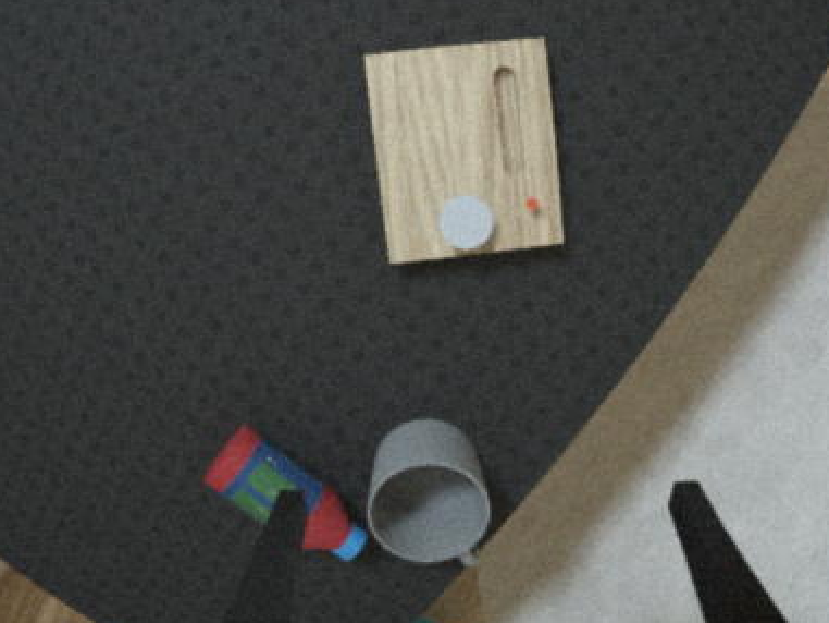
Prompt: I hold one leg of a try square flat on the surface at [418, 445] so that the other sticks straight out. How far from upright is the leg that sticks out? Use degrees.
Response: 89 deg

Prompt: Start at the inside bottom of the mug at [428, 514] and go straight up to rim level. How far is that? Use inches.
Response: 3 in

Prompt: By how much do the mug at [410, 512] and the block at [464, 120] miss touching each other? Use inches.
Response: 5 in

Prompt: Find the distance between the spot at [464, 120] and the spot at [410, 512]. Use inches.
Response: 12 in

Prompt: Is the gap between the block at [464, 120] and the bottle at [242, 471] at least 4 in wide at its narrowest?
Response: Yes

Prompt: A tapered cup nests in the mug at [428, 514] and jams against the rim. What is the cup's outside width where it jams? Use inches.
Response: 3 in

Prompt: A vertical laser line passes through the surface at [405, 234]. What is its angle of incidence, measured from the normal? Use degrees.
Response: 0 deg

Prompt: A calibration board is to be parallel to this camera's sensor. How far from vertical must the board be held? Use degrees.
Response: 74 deg

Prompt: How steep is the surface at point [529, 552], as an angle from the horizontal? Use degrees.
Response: 90 deg

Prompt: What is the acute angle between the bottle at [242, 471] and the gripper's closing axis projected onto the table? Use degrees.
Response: 42 deg

